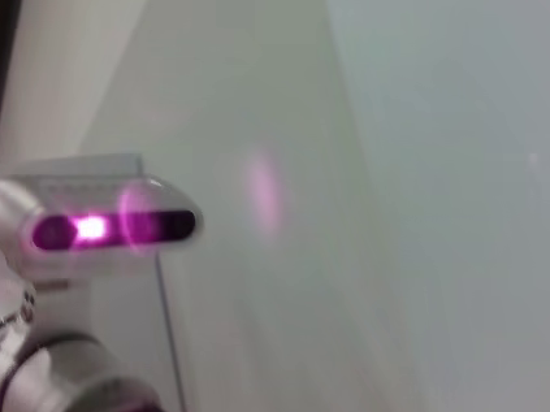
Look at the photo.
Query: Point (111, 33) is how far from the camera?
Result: About 1113 mm.
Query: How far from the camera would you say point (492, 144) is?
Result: About 503 mm.
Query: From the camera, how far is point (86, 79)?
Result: About 1216 mm.
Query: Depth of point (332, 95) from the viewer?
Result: About 652 mm.
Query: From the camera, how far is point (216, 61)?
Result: About 837 mm.
